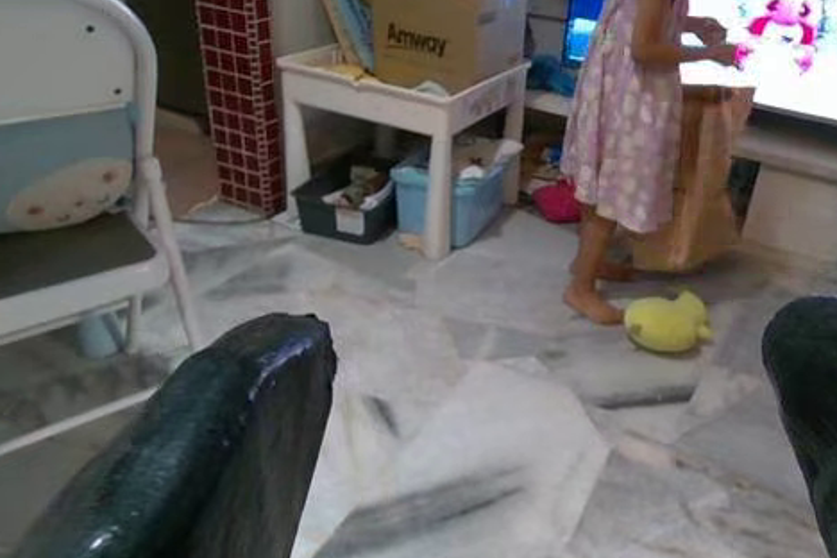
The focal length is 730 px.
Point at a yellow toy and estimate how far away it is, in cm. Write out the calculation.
Location: (659, 324)
Opposite edges: (663, 299), (672, 352)
Apparent size = √((672 - 663)² + (352 - 299)²) = 54 px
True size ≈ 11.7 cm
Depth = focal length · true size / apparent size = 730 · 11.7 / 54 = 158.2 cm
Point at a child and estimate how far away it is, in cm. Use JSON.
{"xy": [623, 133], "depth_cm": 143.3}
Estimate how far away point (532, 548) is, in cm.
107.5
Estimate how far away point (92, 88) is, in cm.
82.5
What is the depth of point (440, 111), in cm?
160.5
